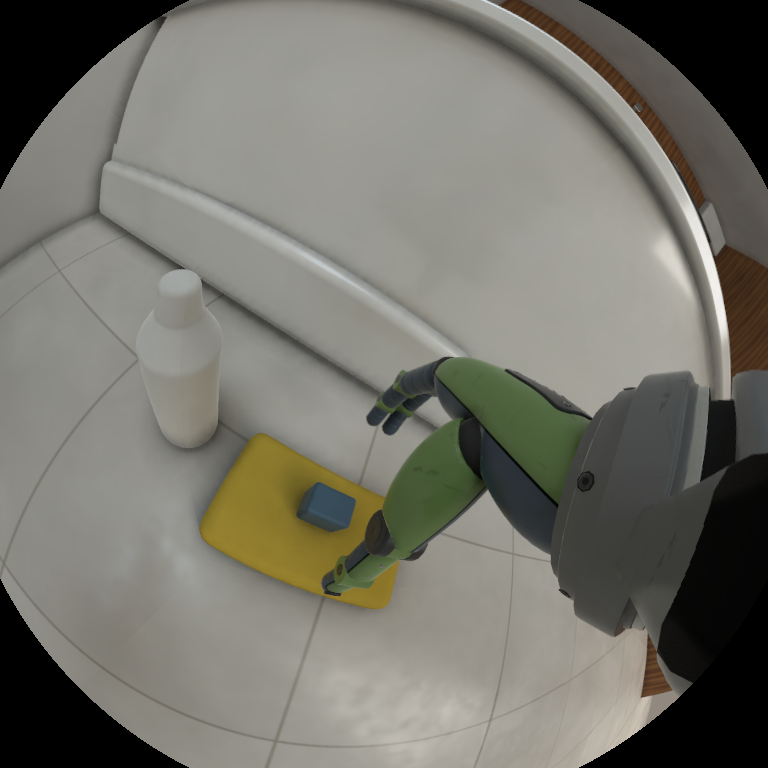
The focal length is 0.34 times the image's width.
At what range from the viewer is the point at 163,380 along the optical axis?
0.126 m

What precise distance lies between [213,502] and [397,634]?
0.801 ft

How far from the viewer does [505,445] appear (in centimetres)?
6.2

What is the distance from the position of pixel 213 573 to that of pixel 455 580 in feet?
0.973

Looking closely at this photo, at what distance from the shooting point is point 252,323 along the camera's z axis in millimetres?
353

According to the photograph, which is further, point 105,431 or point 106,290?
point 106,290

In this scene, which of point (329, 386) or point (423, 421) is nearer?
point (329, 386)

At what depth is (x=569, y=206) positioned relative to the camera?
0.186 m

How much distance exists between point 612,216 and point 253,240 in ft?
1.465

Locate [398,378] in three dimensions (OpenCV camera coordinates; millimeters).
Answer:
(10, -4, 184)

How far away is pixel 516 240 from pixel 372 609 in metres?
0.436

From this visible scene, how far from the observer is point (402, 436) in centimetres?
38.6

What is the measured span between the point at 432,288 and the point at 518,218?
13.5cm

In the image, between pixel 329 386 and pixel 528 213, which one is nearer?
pixel 528 213

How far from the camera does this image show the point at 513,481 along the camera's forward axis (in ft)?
0.183

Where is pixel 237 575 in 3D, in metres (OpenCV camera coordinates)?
(-0.136, 0.178, 0.167)

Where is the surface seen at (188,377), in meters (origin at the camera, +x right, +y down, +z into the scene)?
(-0.128, -0.004, 0.136)

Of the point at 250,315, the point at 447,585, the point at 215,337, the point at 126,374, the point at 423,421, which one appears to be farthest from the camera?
the point at 423,421

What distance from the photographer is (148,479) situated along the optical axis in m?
0.166

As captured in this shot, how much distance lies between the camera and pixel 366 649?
0.171m

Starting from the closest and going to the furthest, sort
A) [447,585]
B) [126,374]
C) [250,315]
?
1. [126,374]
2. [447,585]
3. [250,315]

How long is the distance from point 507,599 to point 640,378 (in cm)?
42.6

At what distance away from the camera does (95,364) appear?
172 mm
